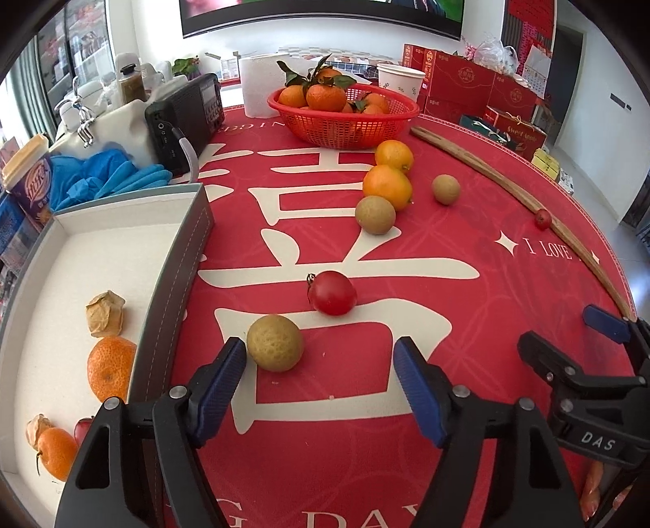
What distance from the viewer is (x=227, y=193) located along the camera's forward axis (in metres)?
0.195

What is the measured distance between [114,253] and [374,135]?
256 millimetres

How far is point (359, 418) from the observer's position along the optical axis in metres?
0.101

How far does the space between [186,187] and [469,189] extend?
9.71 inches

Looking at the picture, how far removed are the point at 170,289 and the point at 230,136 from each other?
0.808 feet

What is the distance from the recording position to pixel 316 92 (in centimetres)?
19.1

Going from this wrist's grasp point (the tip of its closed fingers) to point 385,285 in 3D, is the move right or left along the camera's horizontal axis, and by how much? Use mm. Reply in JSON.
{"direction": "right", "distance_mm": 39}

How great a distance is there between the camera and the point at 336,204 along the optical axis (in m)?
0.182

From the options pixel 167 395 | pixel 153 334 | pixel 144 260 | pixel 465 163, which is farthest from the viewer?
pixel 465 163

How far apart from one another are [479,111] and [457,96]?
0.177 m

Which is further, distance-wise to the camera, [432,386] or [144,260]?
[144,260]

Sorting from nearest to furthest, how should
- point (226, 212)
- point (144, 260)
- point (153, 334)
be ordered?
point (153, 334) → point (144, 260) → point (226, 212)

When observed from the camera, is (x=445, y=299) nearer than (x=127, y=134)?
Yes

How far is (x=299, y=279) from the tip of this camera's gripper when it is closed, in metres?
0.038

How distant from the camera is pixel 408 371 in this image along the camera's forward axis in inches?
3.64

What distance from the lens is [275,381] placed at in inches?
4.38

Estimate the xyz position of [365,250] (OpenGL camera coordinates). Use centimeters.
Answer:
(3.0, 1.7, -15.6)

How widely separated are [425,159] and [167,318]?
0.271m

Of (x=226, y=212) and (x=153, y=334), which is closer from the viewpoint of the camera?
(x=153, y=334)

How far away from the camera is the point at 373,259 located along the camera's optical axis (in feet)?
0.501

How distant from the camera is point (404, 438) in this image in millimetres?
94

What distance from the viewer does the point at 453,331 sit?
12.4 cm

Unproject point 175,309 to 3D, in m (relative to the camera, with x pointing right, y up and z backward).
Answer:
(-0.076, -0.017, -0.117)

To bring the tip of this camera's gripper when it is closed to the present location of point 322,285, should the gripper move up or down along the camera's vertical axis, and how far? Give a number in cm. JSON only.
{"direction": "up", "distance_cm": 3.1}

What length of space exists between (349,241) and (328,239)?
0.014 metres

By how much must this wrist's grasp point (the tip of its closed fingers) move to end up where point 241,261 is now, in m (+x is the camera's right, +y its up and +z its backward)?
(-0.048, 0.045, -0.022)

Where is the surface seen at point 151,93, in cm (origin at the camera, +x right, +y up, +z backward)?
(-17.6, 19.4, -16.3)
